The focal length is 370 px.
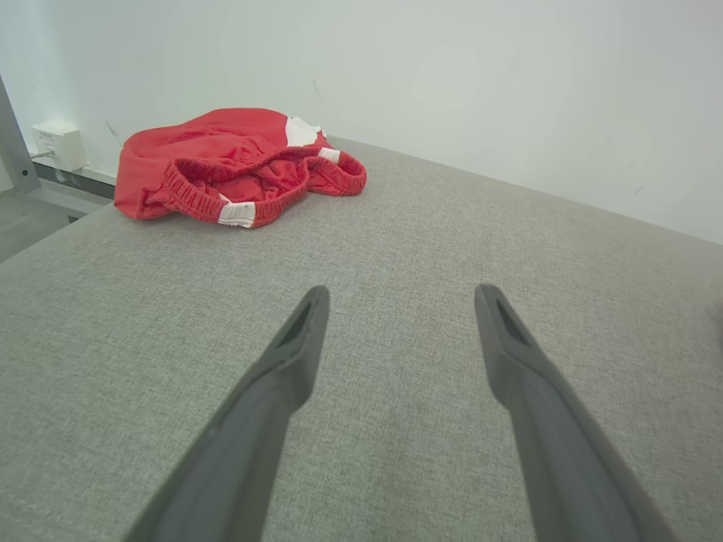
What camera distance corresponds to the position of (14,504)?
0.159m

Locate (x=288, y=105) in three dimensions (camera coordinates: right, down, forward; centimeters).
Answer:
(-12.7, -29.6, 67.6)

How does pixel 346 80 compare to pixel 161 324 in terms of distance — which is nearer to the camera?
pixel 161 324

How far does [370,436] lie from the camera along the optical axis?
0.596 feet

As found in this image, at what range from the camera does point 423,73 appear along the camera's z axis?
1.924ft

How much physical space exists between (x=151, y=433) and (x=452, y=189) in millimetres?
342

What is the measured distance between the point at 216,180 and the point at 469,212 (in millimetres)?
226

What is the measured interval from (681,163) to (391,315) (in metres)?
0.610

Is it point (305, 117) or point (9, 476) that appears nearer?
point (9, 476)

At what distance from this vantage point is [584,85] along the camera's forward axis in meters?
0.527

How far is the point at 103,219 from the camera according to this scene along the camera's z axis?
0.306 m

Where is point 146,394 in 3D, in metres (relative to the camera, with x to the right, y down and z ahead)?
(-0.109, 0.063, 0.193)

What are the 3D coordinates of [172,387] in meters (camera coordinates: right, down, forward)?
(-0.097, 0.060, 0.196)

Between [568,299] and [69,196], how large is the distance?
36.58 inches

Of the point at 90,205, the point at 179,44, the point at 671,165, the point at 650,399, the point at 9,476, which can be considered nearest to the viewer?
the point at 9,476

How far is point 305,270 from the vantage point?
10.27 inches

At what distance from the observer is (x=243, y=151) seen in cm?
33.4

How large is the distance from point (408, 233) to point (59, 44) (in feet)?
2.846

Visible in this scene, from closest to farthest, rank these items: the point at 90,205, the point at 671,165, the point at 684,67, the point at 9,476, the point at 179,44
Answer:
the point at 9,476 → the point at 684,67 → the point at 671,165 → the point at 179,44 → the point at 90,205

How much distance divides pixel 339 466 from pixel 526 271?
203 mm

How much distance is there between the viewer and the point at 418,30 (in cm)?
56.0

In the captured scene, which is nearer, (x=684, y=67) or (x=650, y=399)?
(x=650, y=399)

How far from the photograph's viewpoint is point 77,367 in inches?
7.93
